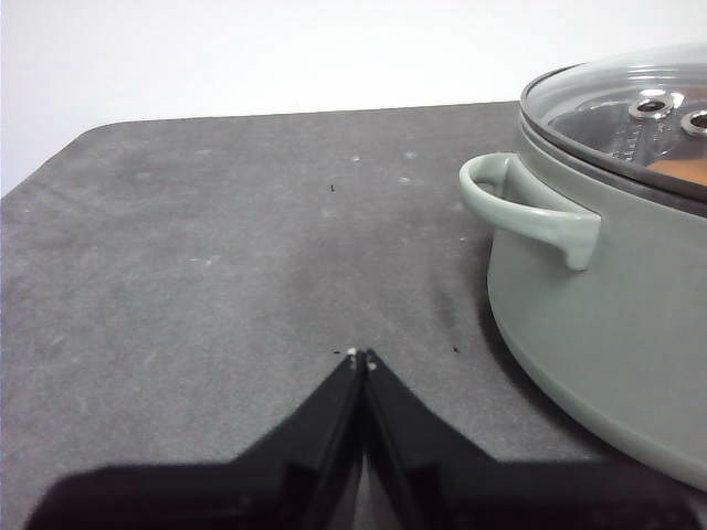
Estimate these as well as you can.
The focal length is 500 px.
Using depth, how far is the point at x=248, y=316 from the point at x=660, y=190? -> roughly 255 millimeters
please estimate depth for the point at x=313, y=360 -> roughly 305 millimeters
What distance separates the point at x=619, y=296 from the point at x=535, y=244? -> roughly 43 millimeters
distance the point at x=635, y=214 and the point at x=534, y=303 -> roughly 70 millimeters
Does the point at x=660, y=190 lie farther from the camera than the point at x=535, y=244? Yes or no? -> no
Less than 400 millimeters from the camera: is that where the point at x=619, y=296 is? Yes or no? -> yes
